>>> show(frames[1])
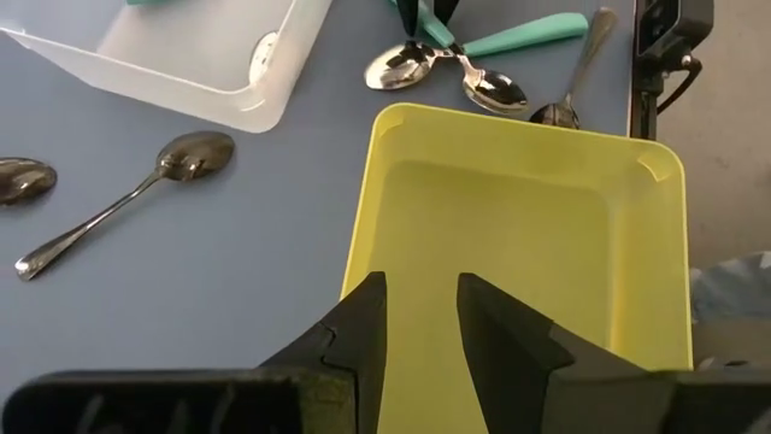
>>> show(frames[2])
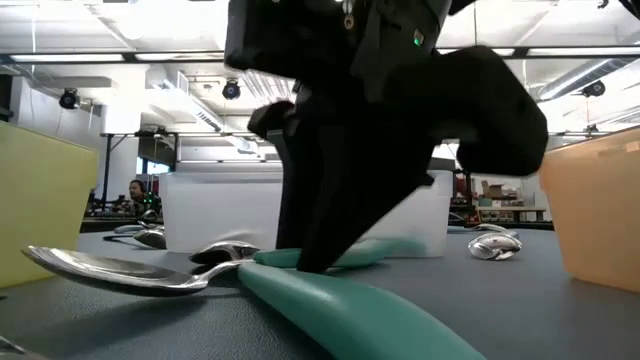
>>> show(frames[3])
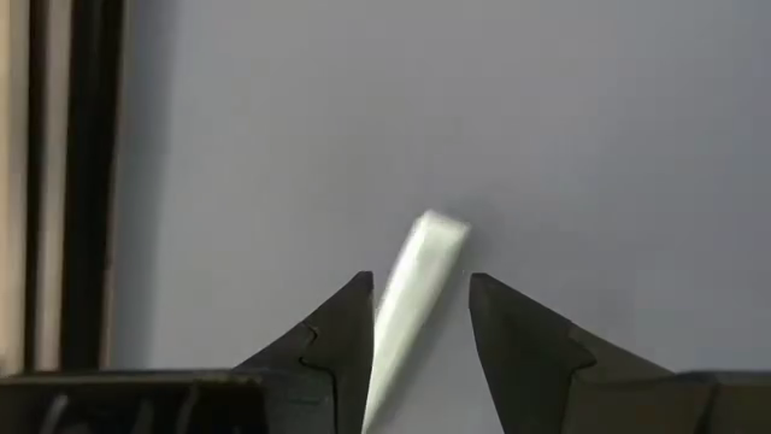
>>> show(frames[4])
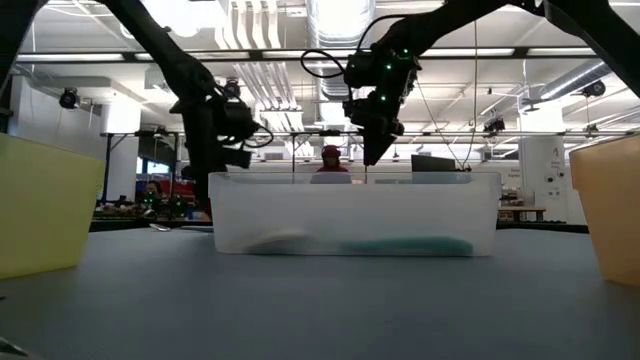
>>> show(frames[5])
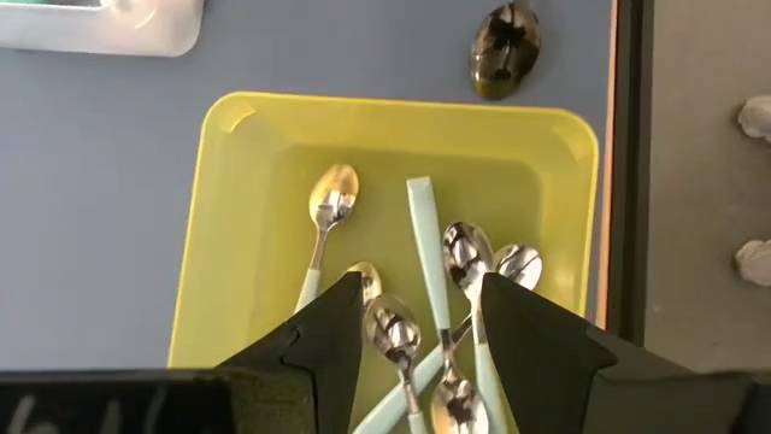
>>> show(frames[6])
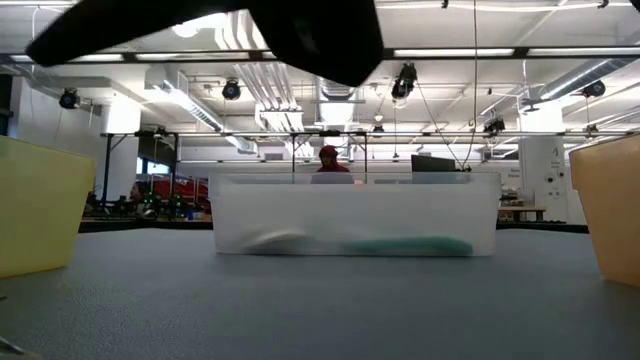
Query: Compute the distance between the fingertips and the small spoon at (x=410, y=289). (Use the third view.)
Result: 19 millimetres.
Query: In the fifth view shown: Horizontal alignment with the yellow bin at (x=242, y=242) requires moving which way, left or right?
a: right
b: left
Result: b
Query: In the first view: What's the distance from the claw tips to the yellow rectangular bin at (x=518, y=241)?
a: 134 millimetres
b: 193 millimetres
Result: b
